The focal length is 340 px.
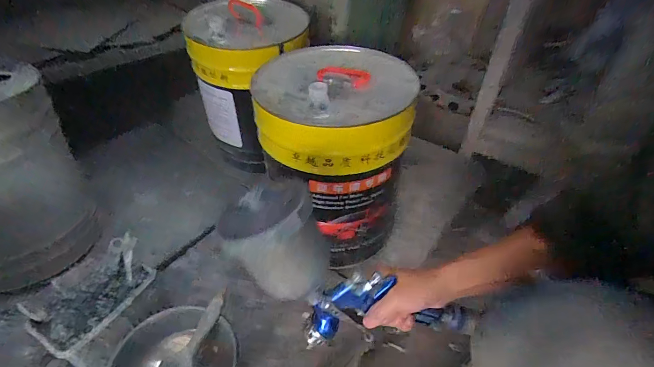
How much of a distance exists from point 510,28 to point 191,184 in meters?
0.750

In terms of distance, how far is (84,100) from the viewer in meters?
0.789

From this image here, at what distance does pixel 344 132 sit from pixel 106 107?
65.5 cm

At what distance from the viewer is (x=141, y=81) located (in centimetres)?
82.1

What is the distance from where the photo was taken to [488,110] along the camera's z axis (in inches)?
27.10

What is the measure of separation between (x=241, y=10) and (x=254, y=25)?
0.037 m

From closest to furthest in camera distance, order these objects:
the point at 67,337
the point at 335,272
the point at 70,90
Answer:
1. the point at 67,337
2. the point at 335,272
3. the point at 70,90

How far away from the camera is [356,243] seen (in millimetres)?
636

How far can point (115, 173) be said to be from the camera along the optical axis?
2.675 feet

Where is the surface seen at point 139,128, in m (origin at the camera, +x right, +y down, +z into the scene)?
(-0.459, -0.134, 0.834)

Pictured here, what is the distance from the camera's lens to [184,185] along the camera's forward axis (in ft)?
2.762

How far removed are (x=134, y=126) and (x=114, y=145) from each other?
2.62 inches

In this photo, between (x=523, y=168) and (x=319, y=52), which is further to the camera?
(x=523, y=168)

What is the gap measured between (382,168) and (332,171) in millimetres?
83

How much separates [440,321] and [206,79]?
0.629 metres

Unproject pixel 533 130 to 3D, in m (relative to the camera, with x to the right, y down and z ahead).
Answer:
(0.423, -0.109, 0.700)

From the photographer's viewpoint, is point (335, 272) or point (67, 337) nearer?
point (67, 337)

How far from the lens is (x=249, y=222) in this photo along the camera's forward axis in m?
0.332

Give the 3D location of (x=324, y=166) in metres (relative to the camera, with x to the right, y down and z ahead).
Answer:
(-0.003, -0.024, 0.500)

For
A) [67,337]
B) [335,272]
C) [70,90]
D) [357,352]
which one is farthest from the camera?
[70,90]

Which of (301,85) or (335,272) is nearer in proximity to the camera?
(301,85)

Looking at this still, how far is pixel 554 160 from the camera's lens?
2.349ft

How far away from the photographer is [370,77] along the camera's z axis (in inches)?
21.59
